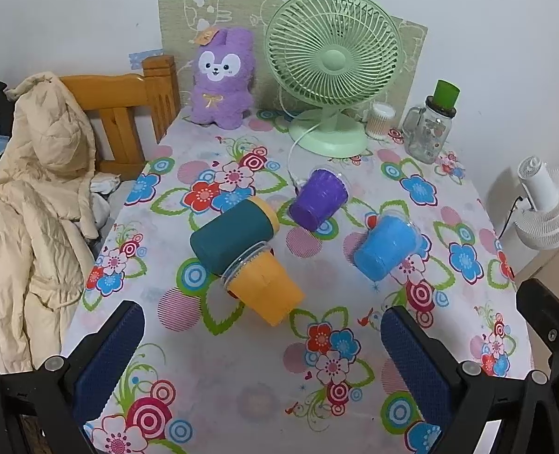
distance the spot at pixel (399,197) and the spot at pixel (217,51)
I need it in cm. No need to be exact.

about 46cm

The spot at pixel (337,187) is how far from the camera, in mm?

about 405mm

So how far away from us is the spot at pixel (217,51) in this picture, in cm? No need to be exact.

about 49cm

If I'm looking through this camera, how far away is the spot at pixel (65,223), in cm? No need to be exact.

about 48cm

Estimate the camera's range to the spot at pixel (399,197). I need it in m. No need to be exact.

about 0.50m

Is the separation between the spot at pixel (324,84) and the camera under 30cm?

no

